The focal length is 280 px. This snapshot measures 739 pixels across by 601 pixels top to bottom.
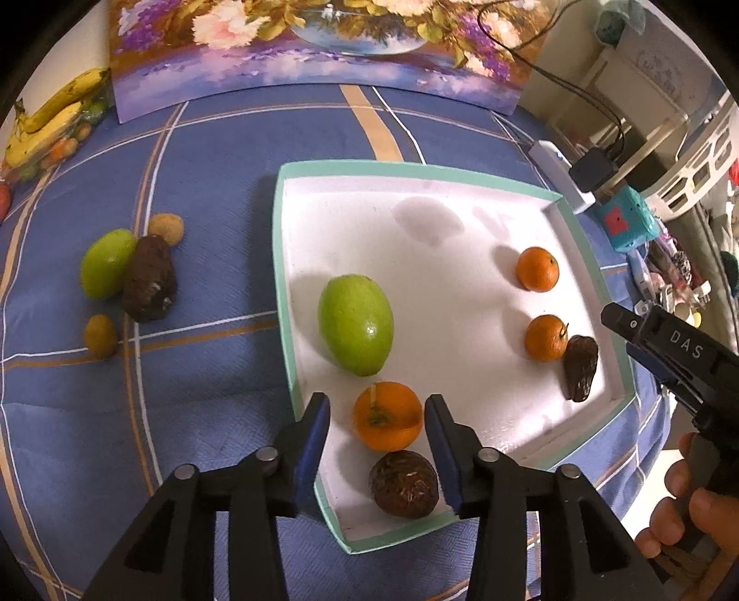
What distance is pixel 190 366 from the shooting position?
0.14 meters

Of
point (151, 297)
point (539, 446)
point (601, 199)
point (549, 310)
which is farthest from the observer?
point (601, 199)

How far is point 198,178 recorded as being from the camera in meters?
0.17

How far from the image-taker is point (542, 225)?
0.26m

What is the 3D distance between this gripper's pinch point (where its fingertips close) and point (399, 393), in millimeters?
13

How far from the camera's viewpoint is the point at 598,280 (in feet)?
0.73

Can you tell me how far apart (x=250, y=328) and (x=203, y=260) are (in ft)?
0.19

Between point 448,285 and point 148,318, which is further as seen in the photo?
point 448,285

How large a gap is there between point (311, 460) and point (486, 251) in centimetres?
20.3

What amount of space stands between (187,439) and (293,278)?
0.382ft

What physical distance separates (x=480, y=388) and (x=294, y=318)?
0.416ft

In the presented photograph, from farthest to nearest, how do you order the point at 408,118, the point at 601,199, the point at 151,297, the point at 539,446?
the point at 601,199
the point at 408,118
the point at 539,446
the point at 151,297

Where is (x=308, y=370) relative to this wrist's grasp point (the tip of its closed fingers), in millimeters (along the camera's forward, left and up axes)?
(23, 36, 10)

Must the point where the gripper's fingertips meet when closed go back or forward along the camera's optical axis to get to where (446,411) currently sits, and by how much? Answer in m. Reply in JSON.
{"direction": "back", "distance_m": 0.030}

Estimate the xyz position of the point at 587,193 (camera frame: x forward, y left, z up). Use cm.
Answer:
(27.4, -29.1, 18.0)

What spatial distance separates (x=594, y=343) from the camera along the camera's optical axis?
7.18 inches

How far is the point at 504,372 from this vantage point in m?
0.18

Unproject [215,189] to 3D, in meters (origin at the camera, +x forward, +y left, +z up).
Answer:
(0.173, 0.120, 0.103)

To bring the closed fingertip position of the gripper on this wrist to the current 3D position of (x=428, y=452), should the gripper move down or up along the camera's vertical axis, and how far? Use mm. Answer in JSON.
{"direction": "down", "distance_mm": 42}

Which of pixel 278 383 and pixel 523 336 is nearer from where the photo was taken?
pixel 278 383

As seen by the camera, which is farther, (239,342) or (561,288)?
(561,288)

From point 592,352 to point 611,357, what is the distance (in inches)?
3.12

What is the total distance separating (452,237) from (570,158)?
44.1 centimetres

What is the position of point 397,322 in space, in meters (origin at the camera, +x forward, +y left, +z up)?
(0.176, -0.015, 0.001)

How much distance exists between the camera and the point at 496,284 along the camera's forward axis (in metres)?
0.21

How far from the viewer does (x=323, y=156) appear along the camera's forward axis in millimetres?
203

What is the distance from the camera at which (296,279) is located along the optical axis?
6.63 inches
